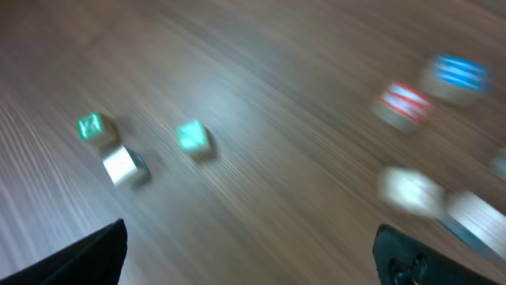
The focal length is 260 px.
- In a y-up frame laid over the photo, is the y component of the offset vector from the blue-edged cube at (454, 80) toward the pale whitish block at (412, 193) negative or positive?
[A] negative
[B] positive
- A
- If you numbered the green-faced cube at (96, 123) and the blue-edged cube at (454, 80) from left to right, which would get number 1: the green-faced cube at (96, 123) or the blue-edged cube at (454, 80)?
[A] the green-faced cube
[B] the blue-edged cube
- A
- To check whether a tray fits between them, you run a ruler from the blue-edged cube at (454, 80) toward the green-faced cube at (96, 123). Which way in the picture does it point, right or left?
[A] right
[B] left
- B
